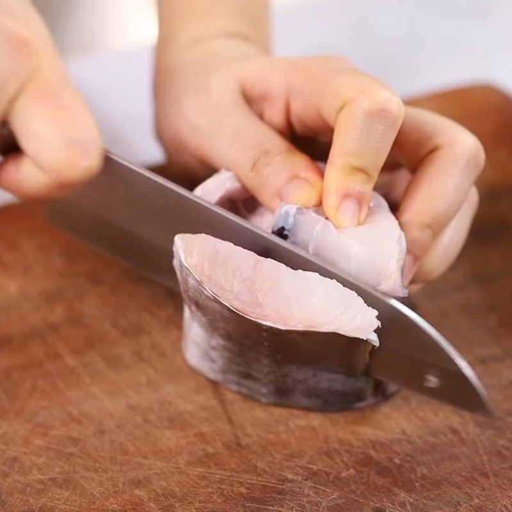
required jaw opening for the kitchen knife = 4.1 centimeters
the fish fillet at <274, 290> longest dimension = 8.0 centimeters
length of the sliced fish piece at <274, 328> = 9.5 centimeters
